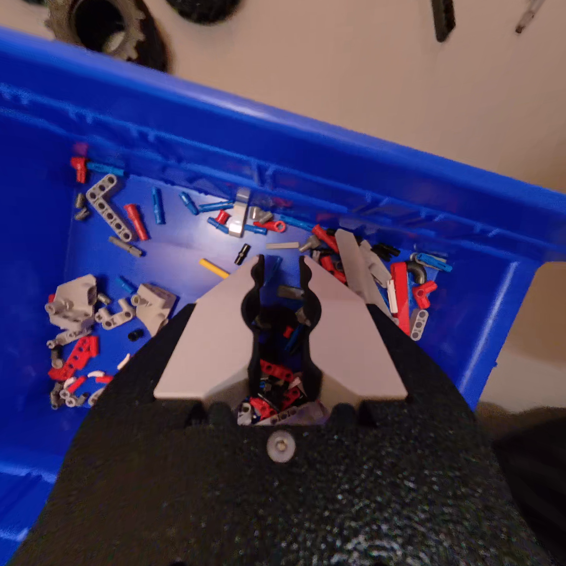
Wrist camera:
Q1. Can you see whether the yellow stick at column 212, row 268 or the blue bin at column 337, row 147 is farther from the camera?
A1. The yellow stick, by depth.

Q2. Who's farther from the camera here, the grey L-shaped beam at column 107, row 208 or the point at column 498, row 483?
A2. The grey L-shaped beam at column 107, row 208 is the more distant one.

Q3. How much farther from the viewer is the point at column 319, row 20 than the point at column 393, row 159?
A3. The gap is 8.4cm.

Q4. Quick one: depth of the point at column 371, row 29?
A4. The depth is 15.0cm.

